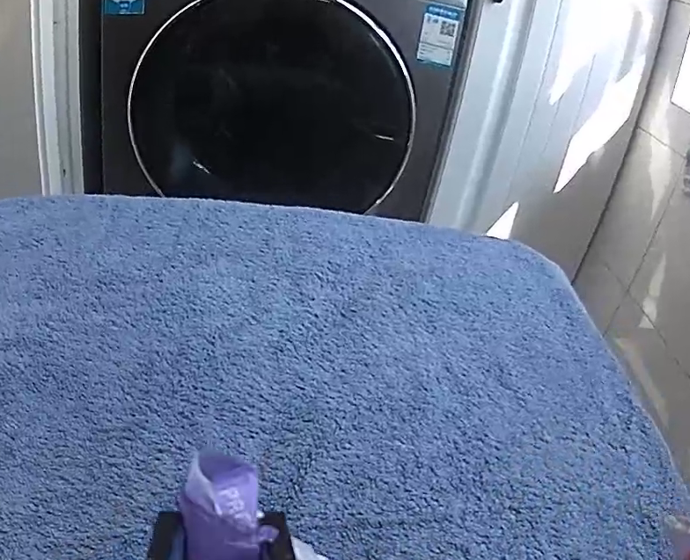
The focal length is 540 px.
Compute the norm of the vector from the surface at column 394, row 310 to the surface at column 622, row 149. Use a full sentence.

A string stretched from the surface at column 394, row 310 to the surface at column 622, row 149 would measure 35.3 inches.

Compute the norm of the vector from the surface at column 203, row 213 to the surface at column 630, row 229. Use a full sentence.

A string stretched from the surface at column 203, row 213 to the surface at column 630, row 229 would measure 35.9 inches.

Compute the norm of the vector from the surface at column 113, row 388 to the surface at column 536, row 383. Use a full sentence.

A string stretched from the surface at column 113, row 388 to the surface at column 536, row 383 would measure 11.4 inches.

Tell me the distance from the viewpoint to the surface at column 630, row 229. Use a full sentence.

In camera coordinates, the surface at column 630, row 229 has a depth of 40.2 inches.

Which of the surface at column 394, row 310 and the surface at column 622, row 149 is at the greater distance from the camera? Use a full sentence.

Between the surface at column 394, row 310 and the surface at column 622, row 149, the greater distance from the camera belongs to the surface at column 622, row 149.

Checking: how far is the surface at column 540, row 424 from my camera right now? Use a full sentence.

The distance from the camera to the surface at column 540, row 424 comes out to 13.5 inches.

